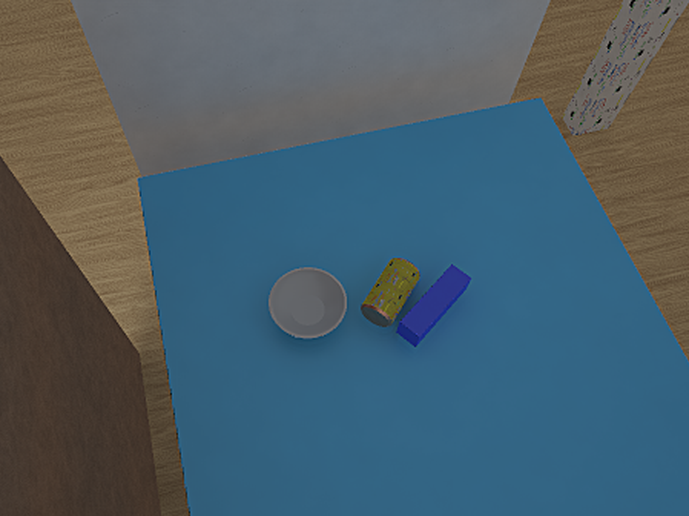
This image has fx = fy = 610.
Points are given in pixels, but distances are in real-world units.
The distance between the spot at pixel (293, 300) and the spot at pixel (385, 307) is 18 centimeters.
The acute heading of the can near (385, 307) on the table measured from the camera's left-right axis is 60°.
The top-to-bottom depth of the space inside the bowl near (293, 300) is 4 centimeters.
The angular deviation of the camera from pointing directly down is 30°.
